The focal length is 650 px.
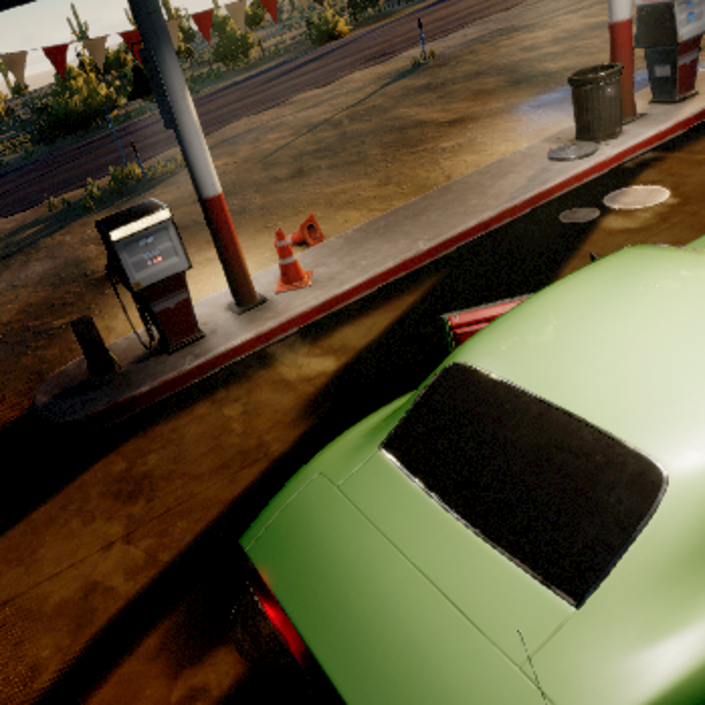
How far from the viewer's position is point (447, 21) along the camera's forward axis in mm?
22174

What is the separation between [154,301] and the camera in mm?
6541

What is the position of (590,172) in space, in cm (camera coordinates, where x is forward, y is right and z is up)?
(877, 299, 234)

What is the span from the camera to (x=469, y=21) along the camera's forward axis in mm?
20784

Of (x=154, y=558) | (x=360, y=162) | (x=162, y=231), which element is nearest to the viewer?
(x=154, y=558)

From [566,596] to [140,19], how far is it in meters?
5.88

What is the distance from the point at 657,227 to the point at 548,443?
5263 mm

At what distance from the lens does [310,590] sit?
2.98 metres

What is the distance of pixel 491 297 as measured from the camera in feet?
22.2

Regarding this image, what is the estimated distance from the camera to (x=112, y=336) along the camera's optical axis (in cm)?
810

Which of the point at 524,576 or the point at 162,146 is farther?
the point at 162,146

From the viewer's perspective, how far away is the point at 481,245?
310 inches

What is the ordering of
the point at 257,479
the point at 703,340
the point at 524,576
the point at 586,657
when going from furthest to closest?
the point at 257,479 → the point at 703,340 → the point at 524,576 → the point at 586,657

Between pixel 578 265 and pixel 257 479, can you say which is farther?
pixel 578 265

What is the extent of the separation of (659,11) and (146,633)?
9.94 m

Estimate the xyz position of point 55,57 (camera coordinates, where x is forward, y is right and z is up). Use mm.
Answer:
(7374, -3678, 3658)

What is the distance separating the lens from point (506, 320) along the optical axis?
11.7 feet

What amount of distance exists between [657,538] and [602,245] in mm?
5251

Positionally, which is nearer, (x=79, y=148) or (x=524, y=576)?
(x=524, y=576)

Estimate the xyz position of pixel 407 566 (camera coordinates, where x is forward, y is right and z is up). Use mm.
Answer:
(2852, 208, -899)

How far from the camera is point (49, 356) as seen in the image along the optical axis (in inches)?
315

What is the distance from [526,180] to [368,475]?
651cm

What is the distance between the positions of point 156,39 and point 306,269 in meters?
3.16
